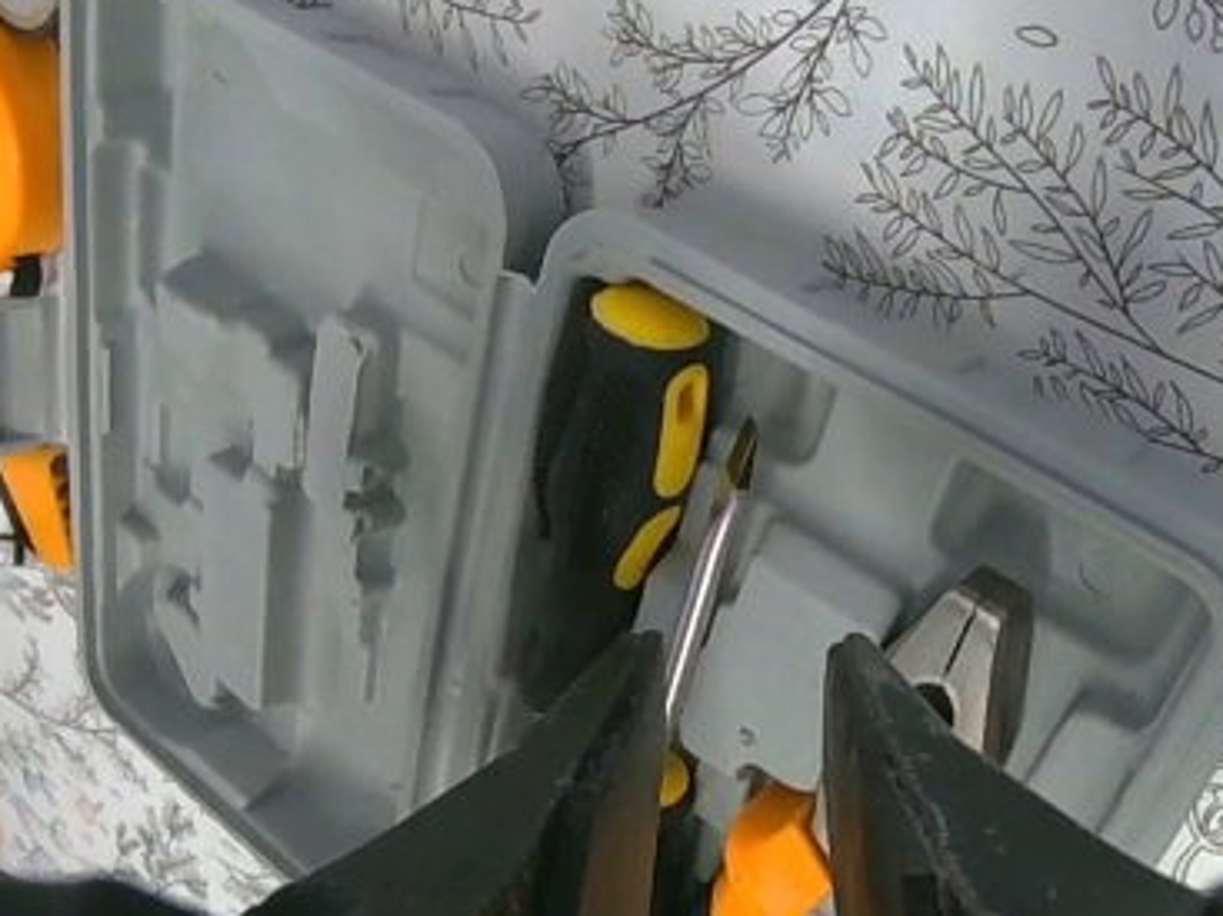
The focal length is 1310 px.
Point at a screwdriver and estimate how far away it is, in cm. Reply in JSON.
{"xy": [628, 398], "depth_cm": 19.7}
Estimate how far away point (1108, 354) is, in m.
0.180
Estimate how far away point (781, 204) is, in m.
0.202
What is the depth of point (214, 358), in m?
0.273
